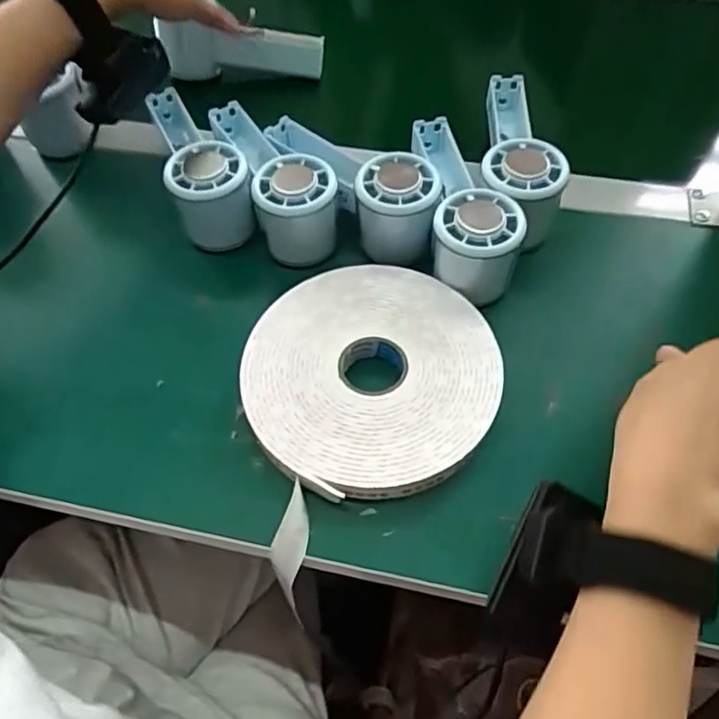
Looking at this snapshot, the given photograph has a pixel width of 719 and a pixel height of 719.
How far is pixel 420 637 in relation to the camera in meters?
0.741

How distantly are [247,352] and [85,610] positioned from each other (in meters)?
0.248

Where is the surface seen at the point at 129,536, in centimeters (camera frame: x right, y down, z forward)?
(-19.0, 14.7, 50.3)

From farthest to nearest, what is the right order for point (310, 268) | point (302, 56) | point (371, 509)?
point (302, 56)
point (310, 268)
point (371, 509)

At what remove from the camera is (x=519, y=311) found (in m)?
0.420

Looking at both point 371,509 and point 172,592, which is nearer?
point 371,509

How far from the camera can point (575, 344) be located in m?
0.408

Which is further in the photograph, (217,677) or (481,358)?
(217,677)

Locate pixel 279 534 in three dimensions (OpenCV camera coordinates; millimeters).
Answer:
(-44, 96, 333)

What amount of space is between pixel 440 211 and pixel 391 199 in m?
0.033

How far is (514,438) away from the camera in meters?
0.374

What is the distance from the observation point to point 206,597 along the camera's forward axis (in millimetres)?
509

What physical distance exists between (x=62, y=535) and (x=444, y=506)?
34.3 cm

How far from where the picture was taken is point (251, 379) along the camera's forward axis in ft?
1.241

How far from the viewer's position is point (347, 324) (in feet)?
1.310

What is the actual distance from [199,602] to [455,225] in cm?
36.8

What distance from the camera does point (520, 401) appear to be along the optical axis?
15.09 inches

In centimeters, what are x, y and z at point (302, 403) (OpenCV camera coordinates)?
(-3.4, 2.7, 36.7)

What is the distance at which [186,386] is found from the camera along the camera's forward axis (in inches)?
15.37

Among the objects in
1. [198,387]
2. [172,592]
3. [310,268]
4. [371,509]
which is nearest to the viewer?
[371,509]

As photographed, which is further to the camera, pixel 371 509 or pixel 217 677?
pixel 217 677

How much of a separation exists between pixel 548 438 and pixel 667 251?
183mm

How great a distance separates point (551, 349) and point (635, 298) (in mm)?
79
